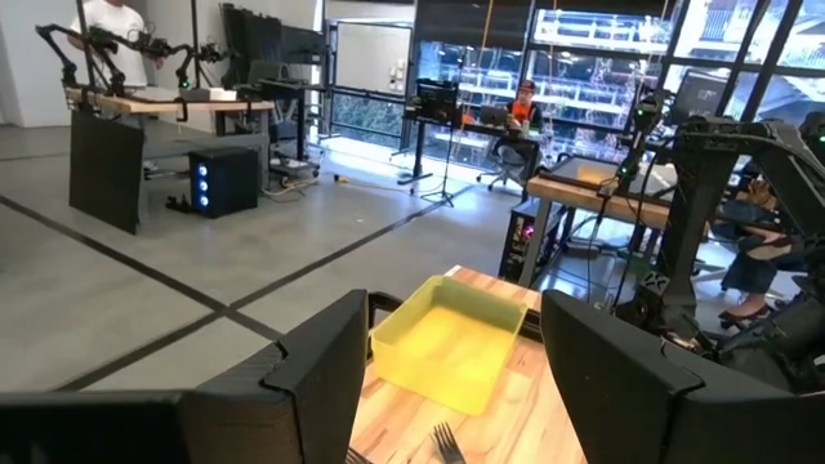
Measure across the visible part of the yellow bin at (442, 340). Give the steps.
True span ≈ 20.4 cm
Edges: (391, 314), (505, 363)
Apparent span = √((505 - 391)² + (363 - 314)²) = 124 px
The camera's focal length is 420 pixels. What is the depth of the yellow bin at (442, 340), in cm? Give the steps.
Distance = focal length × true span / apparent span = 420 × 20.4 / 124 = 69.1 cm
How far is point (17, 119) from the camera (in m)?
4.64
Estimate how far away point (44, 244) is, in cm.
248.3
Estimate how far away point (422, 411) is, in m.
0.56
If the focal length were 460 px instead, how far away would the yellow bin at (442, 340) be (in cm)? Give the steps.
Distance = focal length × true span / apparent span = 460 × 20.4 / 124 = 75.7 cm
